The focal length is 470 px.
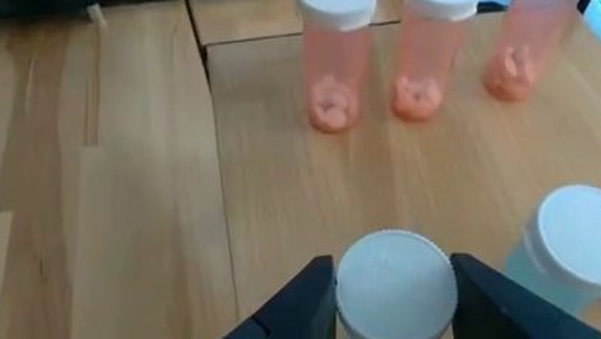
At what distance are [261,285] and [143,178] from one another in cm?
23.3

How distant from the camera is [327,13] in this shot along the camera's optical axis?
152 millimetres

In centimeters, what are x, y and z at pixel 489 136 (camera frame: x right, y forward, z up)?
(8.1, 19.7, 1.4)

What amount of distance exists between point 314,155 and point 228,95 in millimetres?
50

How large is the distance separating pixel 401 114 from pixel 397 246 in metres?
0.109

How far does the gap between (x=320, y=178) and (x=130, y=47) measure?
33.2cm

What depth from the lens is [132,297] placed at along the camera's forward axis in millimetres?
315

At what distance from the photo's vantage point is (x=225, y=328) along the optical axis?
301mm

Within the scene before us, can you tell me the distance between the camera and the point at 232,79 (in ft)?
0.721

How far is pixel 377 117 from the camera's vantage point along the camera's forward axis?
20.3 centimetres

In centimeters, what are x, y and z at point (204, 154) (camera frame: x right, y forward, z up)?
(-7.3, 38.2, 1.2)

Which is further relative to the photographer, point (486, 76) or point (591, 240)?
point (486, 76)

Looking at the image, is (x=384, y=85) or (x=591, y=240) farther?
(x=384, y=85)

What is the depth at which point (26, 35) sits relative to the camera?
1.530 ft

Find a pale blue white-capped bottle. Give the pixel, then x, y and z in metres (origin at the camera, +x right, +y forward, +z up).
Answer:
(387, 292), at (0.018, 0.095, -0.025)

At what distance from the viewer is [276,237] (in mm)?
173

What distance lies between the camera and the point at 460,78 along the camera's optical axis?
216mm
